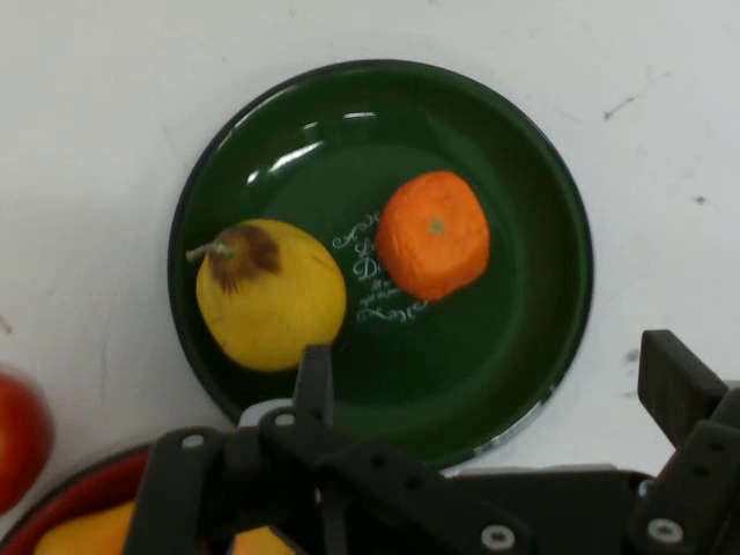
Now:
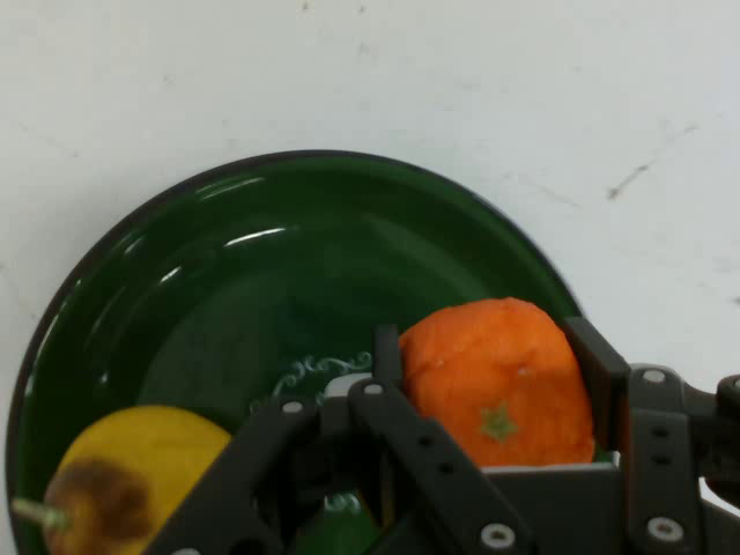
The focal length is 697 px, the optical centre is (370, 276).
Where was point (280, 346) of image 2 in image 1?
[357, 200]
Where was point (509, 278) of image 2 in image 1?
[525, 159]
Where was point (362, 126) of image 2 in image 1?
[428, 54]
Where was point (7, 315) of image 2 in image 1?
[169, 163]
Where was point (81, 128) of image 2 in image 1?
[229, 40]
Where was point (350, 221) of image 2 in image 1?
[415, 116]
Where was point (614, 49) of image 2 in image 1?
[617, 13]
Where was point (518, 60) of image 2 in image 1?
[546, 16]
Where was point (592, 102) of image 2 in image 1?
[597, 49]
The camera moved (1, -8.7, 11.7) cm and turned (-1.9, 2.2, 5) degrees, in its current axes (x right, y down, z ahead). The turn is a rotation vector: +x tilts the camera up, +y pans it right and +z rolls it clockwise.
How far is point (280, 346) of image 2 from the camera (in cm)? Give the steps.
Same point in image 1: (357, 200)
Lens distortion: small
With the camera's turn undone = (357, 200) rotated by (1.9, -2.2, -5) degrees = (322, 179)
Parallax in y = 179 - 346 = -167 px
Pixels from centre = 179 - 276 = -97 px
Depth = (focal length * move down - pixels from centre * move ahead) / parallax = (697 * (-8.7) - (-97) * 11.7) / (-167) = (-6063.9 - (-1134.9)) / (-167) = -4929 / (-167) = 29.5 cm
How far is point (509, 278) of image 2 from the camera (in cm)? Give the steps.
Same point in image 1: (525, 159)
Lens distortion: small
With the camera's turn undone = (525, 159) rotated by (1.9, -2.2, -5) degrees = (486, 124)
Parallax in y = 124 - 278 = -154 px
Pixels from centre = 124 - 276 = -152 px
Depth = (focal length * move down - pixels from centre * move ahead) / parallax = (697 * (-8.7) - (-152) * 11.7) / (-154) = (-6063.9 - (-1778.4)) / (-154) = -4285.5 / (-154) = 27.8 cm
